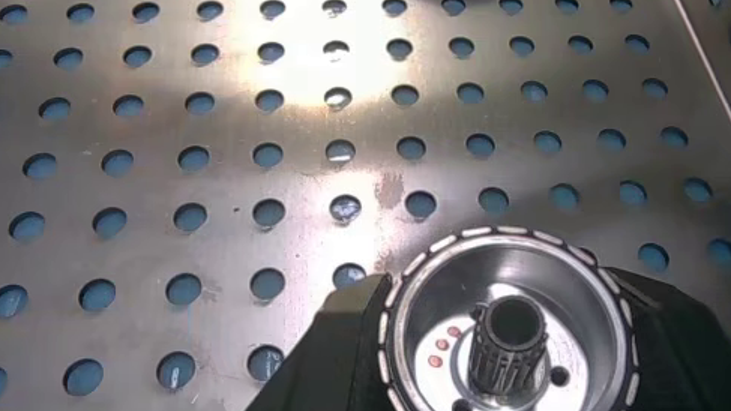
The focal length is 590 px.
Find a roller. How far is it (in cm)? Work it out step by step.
Location: (505, 371)
Opposite edges: (382, 372), (631, 335)
Size in pixels = √((631 - 382)² + (372 - 335)²) = 252 px
Actual size ≈ 3.7 cm
Distance from the camera = focal length × actual size / size in pixels = 590 × 3.7 / 252 = 8.7 cm
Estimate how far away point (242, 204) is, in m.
0.119
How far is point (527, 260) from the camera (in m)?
0.095
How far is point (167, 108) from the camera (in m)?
0.130
